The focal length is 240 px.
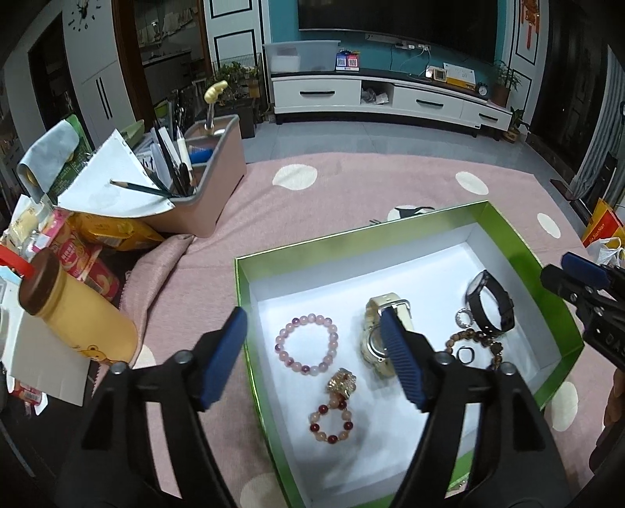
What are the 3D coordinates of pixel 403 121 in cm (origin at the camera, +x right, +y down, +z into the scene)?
(68.9, -95.5, 155.2)

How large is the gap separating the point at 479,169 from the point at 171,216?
1.819 ft

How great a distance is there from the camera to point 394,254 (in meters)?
0.23

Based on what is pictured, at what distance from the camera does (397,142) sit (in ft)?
4.56

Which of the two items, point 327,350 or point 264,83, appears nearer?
point 327,350

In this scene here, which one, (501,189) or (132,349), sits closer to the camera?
(132,349)

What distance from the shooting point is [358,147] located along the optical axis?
132.8 centimetres

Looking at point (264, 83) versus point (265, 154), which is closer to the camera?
point (265, 154)

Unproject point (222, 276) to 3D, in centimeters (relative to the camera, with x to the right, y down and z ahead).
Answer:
(-10.0, 3.2, 25.3)

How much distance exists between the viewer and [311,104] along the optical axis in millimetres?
1444

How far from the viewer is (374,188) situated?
1.130ft

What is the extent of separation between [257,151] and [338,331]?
4.413 feet

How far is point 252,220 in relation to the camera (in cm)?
30.9

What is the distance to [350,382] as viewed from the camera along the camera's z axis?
0.539ft

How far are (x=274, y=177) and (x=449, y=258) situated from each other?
0.924 ft

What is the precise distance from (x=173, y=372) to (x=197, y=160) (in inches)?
12.33

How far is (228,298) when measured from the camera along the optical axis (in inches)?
9.29
